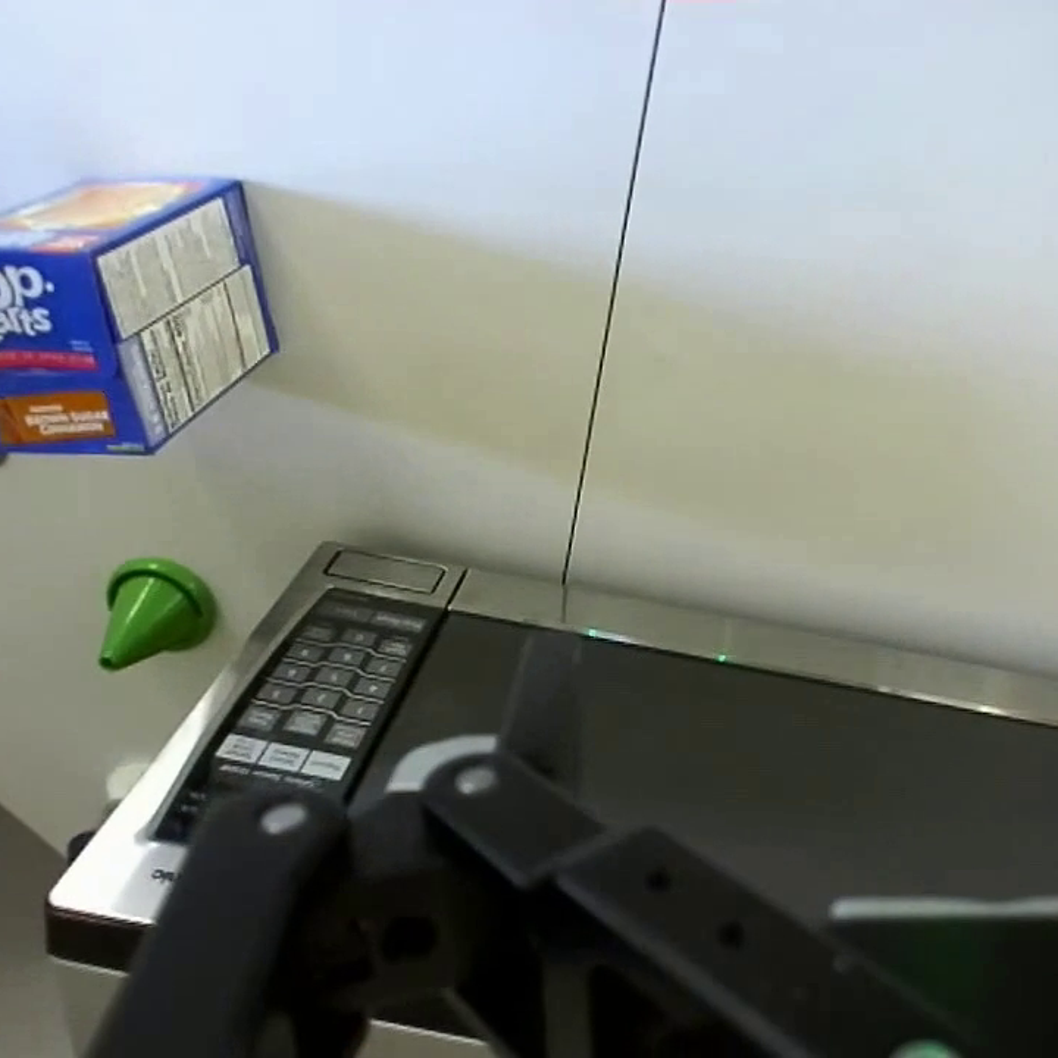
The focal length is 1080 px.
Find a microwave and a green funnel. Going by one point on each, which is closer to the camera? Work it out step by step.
Microwave: at (343, 661), depth: about 57.4 cm
Green funnel: at (152, 610), depth: about 71.6 cm
Depths: 57.4 < 71.6
Closer to the camera: microwave
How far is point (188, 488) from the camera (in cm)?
68.5
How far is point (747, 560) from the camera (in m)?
0.66
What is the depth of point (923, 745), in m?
0.59
